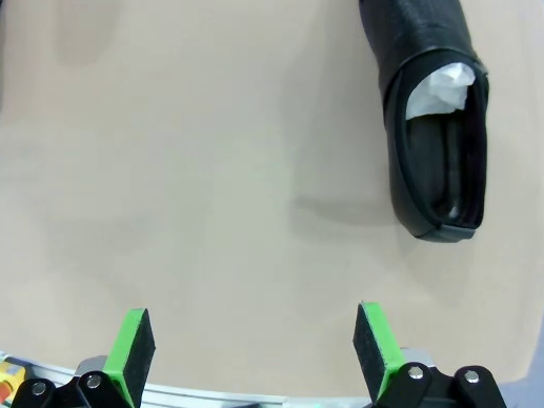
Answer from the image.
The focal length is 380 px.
Prompt: Could you tell me how far apart the spot at (421, 247) and the spot at (500, 69) really are in centimeters? Leave out the unit.
Response: 17.7

Prompt: When you look at this photo, can you tell me which of the two, the spot at (500, 69) or the spot at (446, 342), is positioned farther away from the camera that took it?
Response: spot at (446, 342)

Prompt: From the camera, how far is the spot at (258, 178) in centimeters? Leave out the unit.
Response: 33.6

Prompt: So how far away from us is the spot at (305, 218) in this picture in centimeters? Leave out the unit.
Response: 33.6

Prompt: So how far is the spot at (258, 178) from the spot at (67, 21) in centimeters? Leave out the unit.
Response: 26.7

